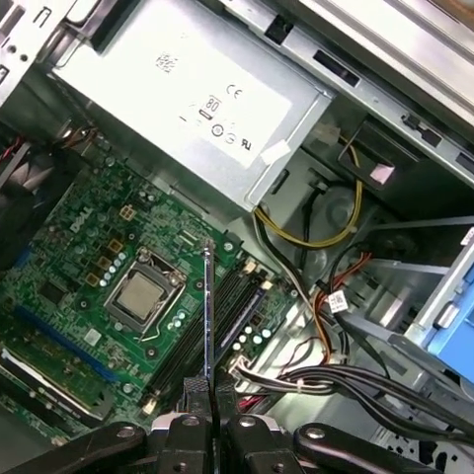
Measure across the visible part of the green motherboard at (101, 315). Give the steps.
Actual size ≈ 24.4 cm
Opposite edges: (6, 406), (203, 220)
Size in pixels = √((203 − 6)² + (406 − 220)²) = 271 px
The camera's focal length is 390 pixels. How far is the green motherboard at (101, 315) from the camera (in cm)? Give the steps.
Distance from the camera = focal length × actual size / size in pixels = 390 × 24.4 / 271 = 35.1 cm
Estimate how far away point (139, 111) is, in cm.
21.3
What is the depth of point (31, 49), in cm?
19.9
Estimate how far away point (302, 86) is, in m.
0.212
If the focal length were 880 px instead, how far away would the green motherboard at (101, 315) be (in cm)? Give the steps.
Distance from the camera = focal length × actual size / size in pixels = 880 × 24.4 / 271 = 79.2 cm
